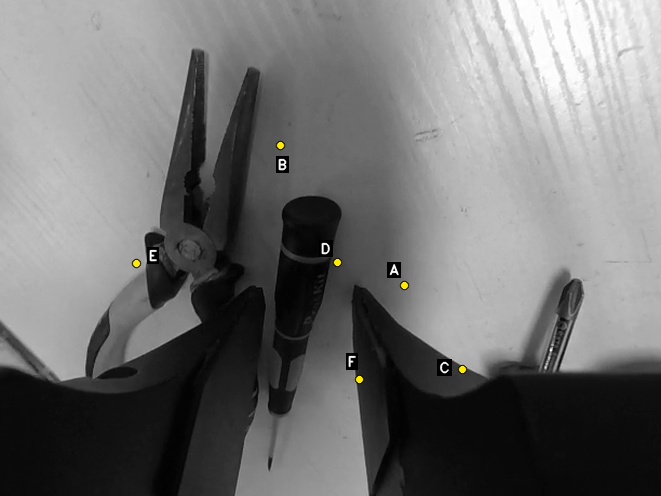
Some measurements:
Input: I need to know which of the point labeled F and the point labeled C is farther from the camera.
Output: Farther: the point labeled F
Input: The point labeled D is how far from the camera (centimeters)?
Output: Its depth is about 14.4 cm.
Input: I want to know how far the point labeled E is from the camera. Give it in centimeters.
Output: Somewhere near 15.9 cm.
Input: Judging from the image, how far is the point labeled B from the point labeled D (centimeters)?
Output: Roughly 4.3 cm in a straight line.
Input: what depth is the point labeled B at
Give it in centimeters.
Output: I'd estimate 12.7 cm.
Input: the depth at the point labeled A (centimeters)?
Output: It's roughly 14.5 cm from the lens.
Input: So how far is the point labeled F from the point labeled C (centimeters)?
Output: The distance is about 5.0 cm.
